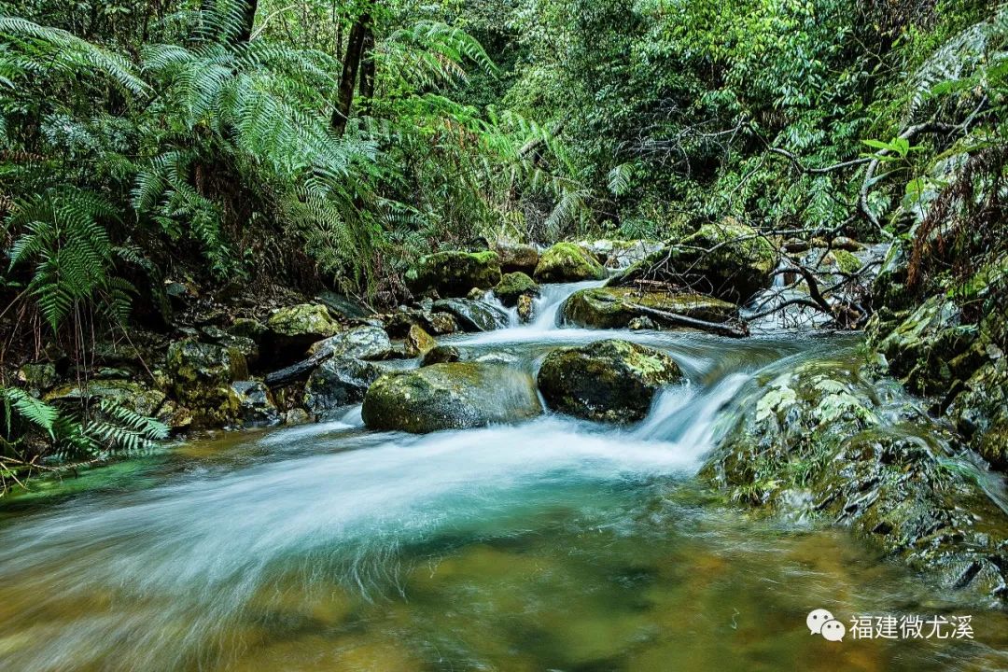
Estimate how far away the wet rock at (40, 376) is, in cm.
380.7
